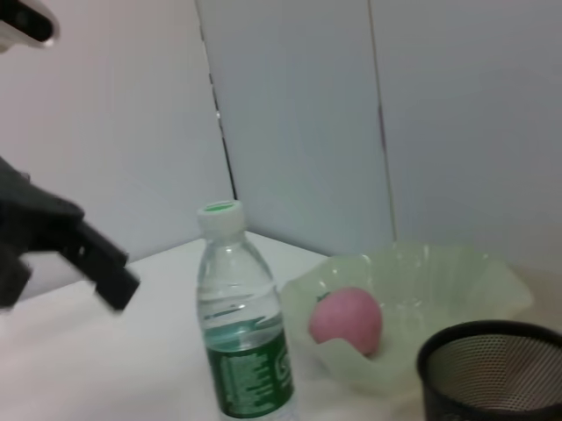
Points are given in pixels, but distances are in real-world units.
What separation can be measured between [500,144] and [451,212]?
0.092 m

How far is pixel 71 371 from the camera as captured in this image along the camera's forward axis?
21.37 inches

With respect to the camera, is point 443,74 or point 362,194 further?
point 362,194

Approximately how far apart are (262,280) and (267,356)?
53 millimetres

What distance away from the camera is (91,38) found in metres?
0.764

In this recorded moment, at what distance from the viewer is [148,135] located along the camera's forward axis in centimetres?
83.2

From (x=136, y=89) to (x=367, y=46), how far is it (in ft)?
1.317

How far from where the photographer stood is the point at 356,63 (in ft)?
1.895

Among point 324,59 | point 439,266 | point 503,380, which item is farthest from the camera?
point 324,59

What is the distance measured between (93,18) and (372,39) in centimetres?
43.0

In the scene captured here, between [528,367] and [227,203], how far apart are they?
20.8 centimetres

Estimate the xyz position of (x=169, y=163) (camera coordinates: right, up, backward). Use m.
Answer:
(-0.189, 0.078, -0.858)

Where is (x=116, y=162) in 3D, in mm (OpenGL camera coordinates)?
(-259, 75, -812)

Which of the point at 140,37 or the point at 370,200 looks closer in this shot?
the point at 370,200

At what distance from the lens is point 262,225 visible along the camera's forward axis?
0.879 meters

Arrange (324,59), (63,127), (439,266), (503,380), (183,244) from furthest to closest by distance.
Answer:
(183,244) → (63,127) → (324,59) → (439,266) → (503,380)

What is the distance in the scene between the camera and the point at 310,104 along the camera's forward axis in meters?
0.670

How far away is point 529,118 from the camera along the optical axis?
0.432 meters

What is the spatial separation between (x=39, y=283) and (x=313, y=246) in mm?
404

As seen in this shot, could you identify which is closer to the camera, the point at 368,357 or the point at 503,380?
the point at 503,380

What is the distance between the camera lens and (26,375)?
21.66 inches

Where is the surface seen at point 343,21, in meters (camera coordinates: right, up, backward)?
(0.061, 0.205, -0.575)

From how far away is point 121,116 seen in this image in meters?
0.804
